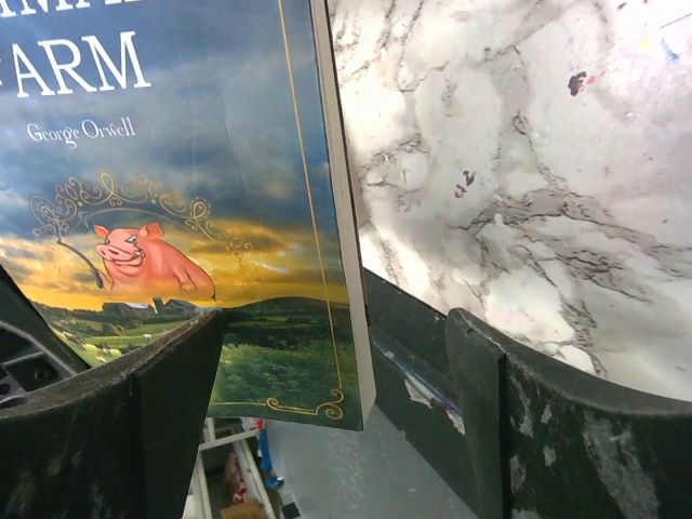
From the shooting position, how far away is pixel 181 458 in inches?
4.40

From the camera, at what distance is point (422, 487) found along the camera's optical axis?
1.114 ft

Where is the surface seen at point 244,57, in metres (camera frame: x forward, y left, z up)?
(0.104, 0.026, 0.050)

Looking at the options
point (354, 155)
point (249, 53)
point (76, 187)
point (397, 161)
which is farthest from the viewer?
point (354, 155)

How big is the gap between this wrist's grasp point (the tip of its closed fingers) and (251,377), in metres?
0.04

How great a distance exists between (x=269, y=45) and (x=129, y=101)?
0.142ft

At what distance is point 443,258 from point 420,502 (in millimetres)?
210

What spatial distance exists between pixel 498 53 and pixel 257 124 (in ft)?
0.53

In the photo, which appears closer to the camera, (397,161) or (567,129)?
(567,129)

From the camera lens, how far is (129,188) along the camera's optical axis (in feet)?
0.42

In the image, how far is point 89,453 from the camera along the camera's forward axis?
0.07 metres

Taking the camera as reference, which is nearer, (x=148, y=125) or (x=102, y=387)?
(x=102, y=387)

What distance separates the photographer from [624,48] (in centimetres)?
16.2

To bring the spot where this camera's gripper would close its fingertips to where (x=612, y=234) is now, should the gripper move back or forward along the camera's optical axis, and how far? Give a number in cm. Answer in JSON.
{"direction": "forward", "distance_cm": 2.7}

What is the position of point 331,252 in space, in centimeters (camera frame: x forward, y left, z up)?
(12.7, 0.5, 0.3)

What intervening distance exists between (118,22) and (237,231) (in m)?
0.06

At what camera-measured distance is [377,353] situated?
0.38 meters

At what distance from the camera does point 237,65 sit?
10.5 centimetres

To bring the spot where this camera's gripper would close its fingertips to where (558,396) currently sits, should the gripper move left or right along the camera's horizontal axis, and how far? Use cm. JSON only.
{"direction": "right", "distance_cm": 4.2}

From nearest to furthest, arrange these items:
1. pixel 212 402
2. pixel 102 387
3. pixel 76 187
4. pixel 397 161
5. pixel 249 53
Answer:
1. pixel 102 387
2. pixel 249 53
3. pixel 76 187
4. pixel 212 402
5. pixel 397 161

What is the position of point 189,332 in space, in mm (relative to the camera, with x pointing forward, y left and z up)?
(120, 45, -20)

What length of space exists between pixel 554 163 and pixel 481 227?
59 millimetres

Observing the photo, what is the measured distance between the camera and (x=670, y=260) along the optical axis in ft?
0.51

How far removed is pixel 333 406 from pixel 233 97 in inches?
4.49

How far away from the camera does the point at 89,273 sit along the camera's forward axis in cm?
15.1

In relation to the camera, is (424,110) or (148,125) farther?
(424,110)

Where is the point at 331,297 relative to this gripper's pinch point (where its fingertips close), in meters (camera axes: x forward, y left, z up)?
(-0.014, 0.000, 0.008)
